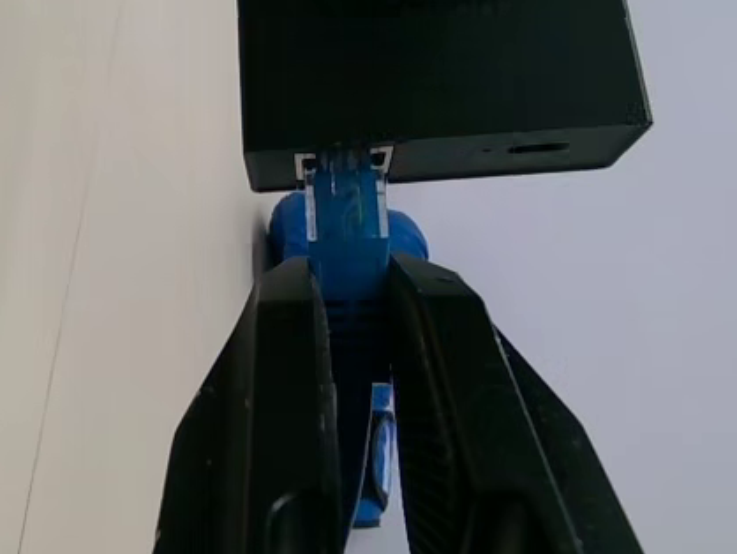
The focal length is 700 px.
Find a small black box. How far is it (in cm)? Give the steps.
Position in the image: (501, 69)
Edges: (240, 41), (625, 9)
Span in pixels = sqrt((625 - 240)^2 + (41 - 9)^2) = 386 px
Physical span ≈ 5.9 cm
Depth = focal length * physical span / span in pixels = 700 * 5.9 / 386 = 10.7 cm
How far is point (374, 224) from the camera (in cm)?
9.7
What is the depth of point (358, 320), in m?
0.092
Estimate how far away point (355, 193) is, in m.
0.099
